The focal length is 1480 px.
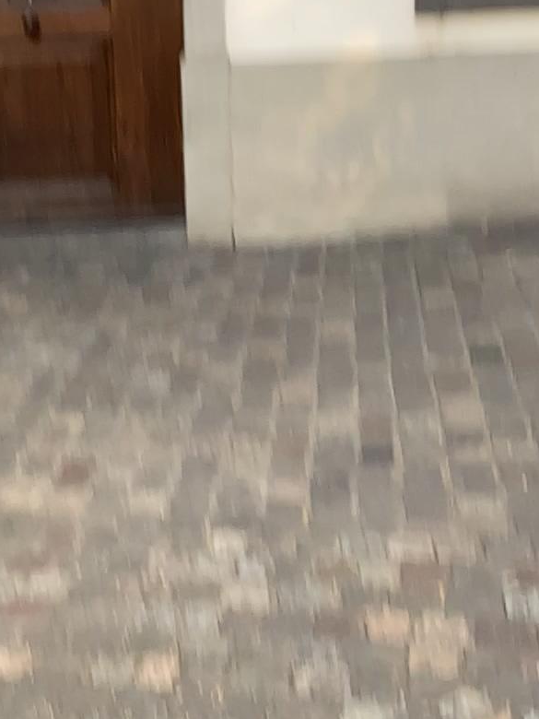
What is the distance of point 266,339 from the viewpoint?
4.32m

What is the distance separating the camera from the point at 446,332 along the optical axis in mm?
4285

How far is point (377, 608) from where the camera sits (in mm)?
2818

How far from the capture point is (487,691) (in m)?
2.55

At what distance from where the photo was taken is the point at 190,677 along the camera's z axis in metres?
2.61

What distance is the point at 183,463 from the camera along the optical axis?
351 centimetres

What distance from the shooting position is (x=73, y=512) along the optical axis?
328cm
